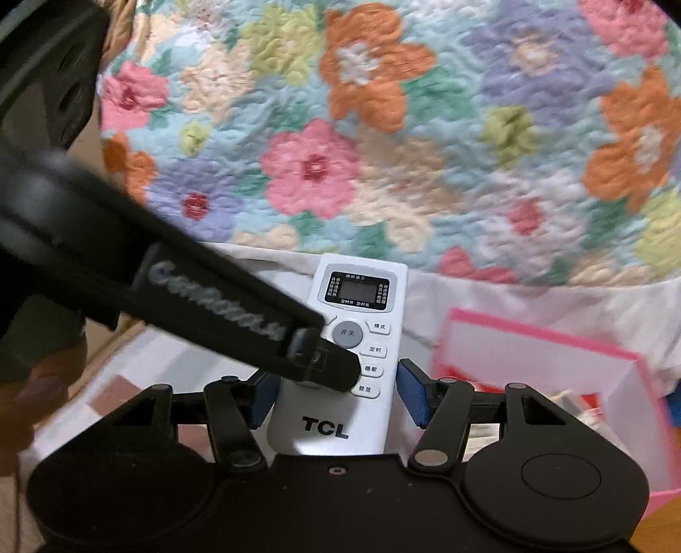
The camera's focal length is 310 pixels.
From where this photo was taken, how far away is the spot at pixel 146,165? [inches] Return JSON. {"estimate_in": 16.1}
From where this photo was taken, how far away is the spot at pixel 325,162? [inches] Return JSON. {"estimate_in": 17.1}
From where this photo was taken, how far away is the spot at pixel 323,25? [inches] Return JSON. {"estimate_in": 13.0}
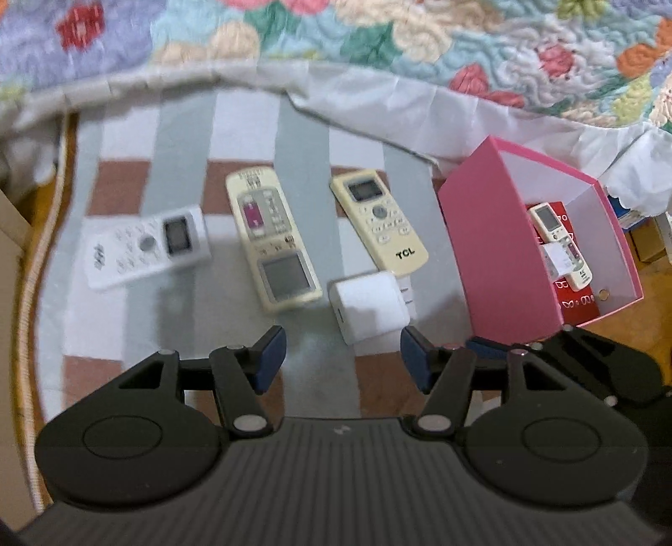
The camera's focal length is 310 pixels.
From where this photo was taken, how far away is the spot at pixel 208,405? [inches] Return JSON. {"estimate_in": 8.3}
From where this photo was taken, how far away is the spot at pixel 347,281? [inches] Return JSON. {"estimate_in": 10.2}
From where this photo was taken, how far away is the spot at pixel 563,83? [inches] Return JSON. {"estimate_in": 9.7}
